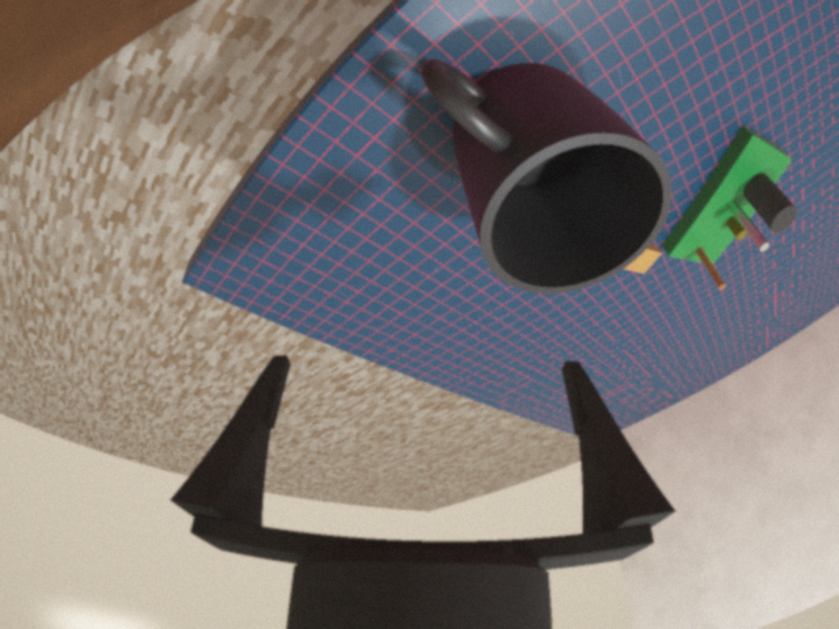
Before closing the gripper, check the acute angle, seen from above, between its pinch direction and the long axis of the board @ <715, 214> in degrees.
78 deg
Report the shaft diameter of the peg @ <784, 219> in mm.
31 mm
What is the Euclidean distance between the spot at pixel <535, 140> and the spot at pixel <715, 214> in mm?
248 mm
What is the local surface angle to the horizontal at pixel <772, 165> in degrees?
0 deg
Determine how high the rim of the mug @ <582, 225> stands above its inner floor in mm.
90 mm
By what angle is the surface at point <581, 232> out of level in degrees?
89 deg
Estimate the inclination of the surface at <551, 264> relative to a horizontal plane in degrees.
90 deg
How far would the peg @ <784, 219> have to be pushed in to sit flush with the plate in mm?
43 mm
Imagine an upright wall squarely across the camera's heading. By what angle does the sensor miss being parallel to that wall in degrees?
37 deg
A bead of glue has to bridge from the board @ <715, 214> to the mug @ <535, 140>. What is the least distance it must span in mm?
130 mm
